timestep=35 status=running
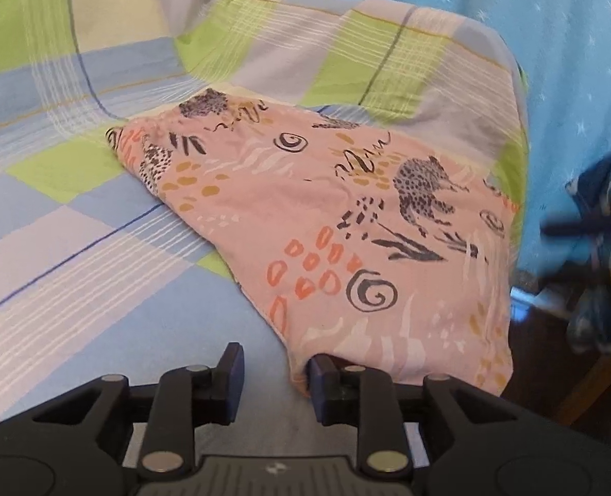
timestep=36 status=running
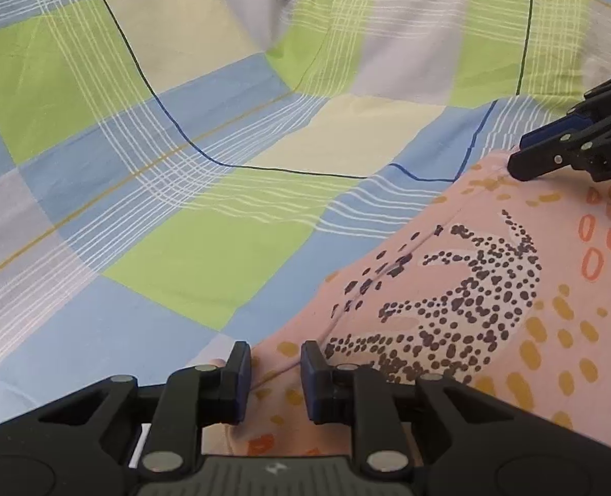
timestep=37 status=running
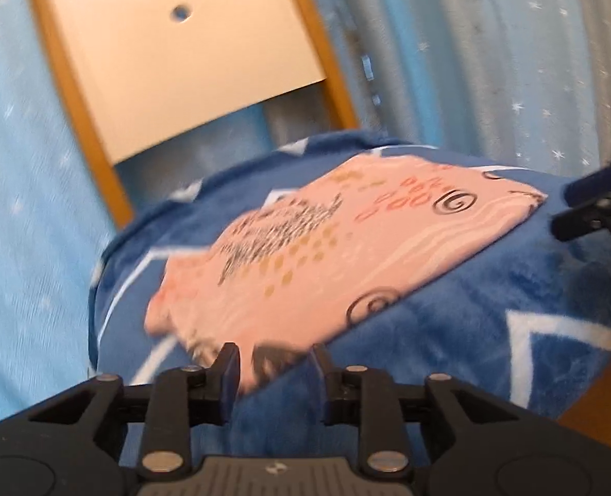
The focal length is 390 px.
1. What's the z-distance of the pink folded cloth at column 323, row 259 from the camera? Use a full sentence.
The photo places the pink folded cloth at column 323, row 259 at a depth of 264mm.
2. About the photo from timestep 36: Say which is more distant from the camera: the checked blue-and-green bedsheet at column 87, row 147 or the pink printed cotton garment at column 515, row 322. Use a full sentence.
From the camera's viewpoint, the farther of the checked blue-and-green bedsheet at column 87, row 147 and the pink printed cotton garment at column 515, row 322 is the checked blue-and-green bedsheet.
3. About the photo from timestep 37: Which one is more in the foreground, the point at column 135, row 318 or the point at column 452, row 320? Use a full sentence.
Comparing the point at column 135, row 318 with the point at column 452, row 320, the nearer to the camera is the point at column 452, row 320.
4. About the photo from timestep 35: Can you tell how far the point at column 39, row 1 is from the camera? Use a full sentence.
The depth of the point at column 39, row 1 is 342mm.
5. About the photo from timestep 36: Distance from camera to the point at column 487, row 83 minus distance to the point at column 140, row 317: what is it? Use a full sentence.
Behind the point at column 140, row 317, at a greater camera distance, sits the point at column 487, row 83, by 145mm.
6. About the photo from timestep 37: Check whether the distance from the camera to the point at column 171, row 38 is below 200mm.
no
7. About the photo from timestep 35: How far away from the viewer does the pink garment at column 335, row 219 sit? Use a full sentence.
The pink garment at column 335, row 219 lies at roughly 257mm from the camera.
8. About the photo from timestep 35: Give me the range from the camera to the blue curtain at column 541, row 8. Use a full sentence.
The depth at the blue curtain at column 541, row 8 is 475mm.
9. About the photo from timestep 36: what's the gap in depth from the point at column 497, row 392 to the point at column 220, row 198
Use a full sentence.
The depth of the point at column 220, row 198 minus the depth of the point at column 497, row 392 comes out to 220mm.
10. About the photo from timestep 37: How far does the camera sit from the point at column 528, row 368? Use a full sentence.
In camera coordinates, the point at column 528, row 368 has a depth of 170mm.
